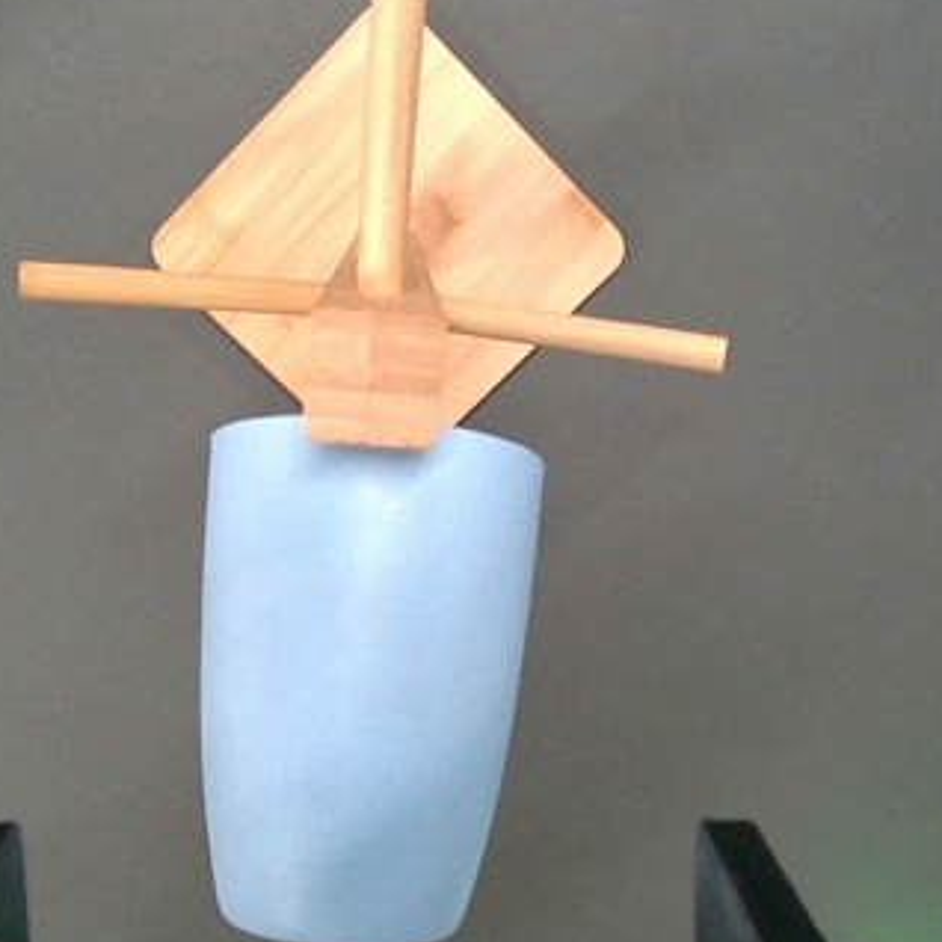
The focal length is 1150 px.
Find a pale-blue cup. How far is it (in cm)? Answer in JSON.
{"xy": [368, 570], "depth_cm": 23.1}
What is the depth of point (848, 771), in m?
0.602
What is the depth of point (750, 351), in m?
0.551
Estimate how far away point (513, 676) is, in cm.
25.4
